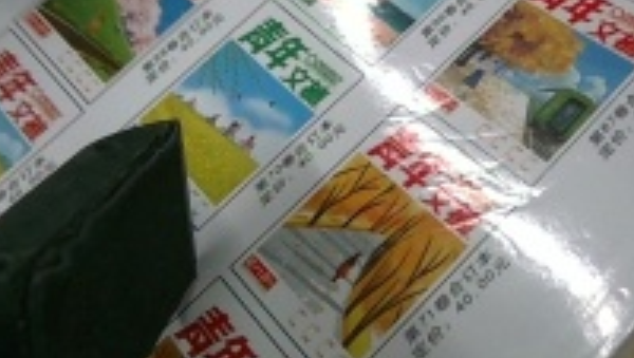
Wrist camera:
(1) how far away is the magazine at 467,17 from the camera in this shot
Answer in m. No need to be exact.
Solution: 0.11 meters.
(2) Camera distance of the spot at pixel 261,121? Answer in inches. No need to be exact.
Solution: 4 inches.
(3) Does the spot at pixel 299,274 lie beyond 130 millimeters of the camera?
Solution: No.
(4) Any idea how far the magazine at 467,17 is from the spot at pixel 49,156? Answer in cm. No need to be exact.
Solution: 7 centimeters.
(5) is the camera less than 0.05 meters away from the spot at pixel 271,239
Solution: No.
